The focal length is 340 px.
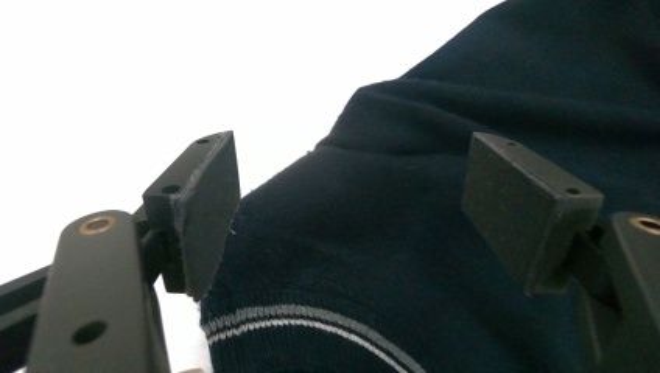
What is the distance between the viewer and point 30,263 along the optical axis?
0.151 m

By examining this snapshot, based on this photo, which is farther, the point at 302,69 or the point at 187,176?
the point at 302,69

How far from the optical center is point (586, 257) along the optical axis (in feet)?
0.236

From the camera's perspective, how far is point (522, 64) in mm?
213

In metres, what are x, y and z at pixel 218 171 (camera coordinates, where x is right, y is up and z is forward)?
(-0.031, 0.004, 0.093)

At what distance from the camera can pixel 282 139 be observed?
0.656ft

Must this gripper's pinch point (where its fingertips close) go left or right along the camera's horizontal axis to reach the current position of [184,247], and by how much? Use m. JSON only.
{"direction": "left", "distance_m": 0.038}

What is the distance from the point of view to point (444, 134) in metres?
0.173

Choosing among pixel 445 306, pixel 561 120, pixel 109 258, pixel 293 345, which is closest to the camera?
pixel 109 258

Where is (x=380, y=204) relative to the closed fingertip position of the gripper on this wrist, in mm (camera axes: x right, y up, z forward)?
(19, -13, 54)

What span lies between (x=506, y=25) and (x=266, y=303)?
23.3 centimetres

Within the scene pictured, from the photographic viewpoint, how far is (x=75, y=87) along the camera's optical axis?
0.629 feet

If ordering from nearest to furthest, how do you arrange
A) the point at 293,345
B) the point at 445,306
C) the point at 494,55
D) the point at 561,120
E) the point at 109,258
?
the point at 109,258, the point at 293,345, the point at 445,306, the point at 561,120, the point at 494,55

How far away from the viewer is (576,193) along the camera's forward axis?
0.248 feet

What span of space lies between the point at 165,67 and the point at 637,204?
27.5cm

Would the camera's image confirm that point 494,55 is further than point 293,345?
Yes

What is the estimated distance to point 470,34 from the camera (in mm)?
225

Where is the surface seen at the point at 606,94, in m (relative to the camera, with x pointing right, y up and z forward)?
(0.174, 0.059, 0.211)

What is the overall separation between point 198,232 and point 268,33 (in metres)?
0.190

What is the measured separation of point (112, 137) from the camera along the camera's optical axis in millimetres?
183

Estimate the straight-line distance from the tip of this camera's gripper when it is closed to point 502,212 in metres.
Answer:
0.047

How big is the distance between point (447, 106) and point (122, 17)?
0.212 meters

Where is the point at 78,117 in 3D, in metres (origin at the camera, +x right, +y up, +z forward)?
(-0.139, 0.038, 0.185)

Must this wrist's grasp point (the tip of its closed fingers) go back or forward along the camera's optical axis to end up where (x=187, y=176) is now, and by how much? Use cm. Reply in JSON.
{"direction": "back", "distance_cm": 2.7}

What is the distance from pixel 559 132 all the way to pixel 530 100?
0.086 ft

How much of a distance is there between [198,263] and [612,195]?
201 millimetres
